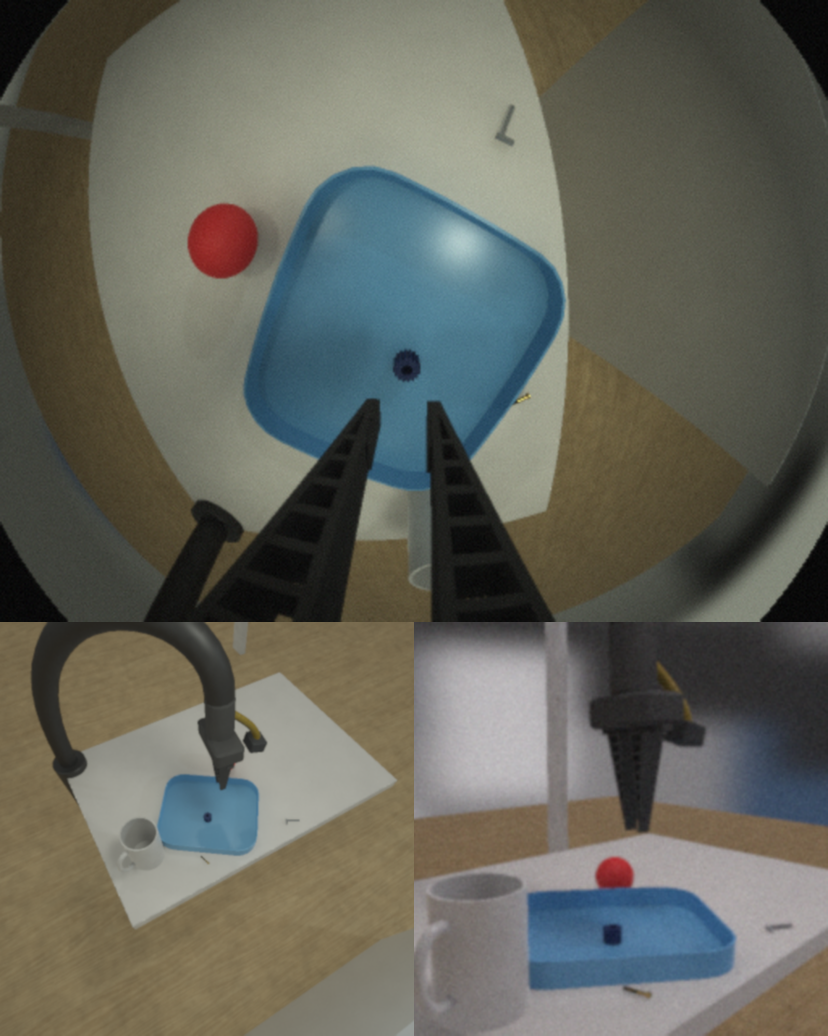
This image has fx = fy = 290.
Ranking the ball @ [222, 240] and the hex key @ [505, 125] by depth, the farther comes out as the hex key.
The gear @ [406, 360] appears at a camera distance of 212 mm.
Ranking the spot at [678, 244] and the tray @ [387, 300] by depth, the farther comes out as the spot at [678, 244].
Along the camera's viewing axis, the spot at [617, 227] is 533 mm out.
The camera is separated from the spot at [598, 503] by 1217 mm.
The z-distance from the camera to the spot at [170, 348] is 228 mm.
Between the spot at [532, 488] and the spot at [217, 196], the greater distance from the camera belongs to the spot at [532, 488].
The camera sees the spot at [556, 408] at a depth of 253 mm.
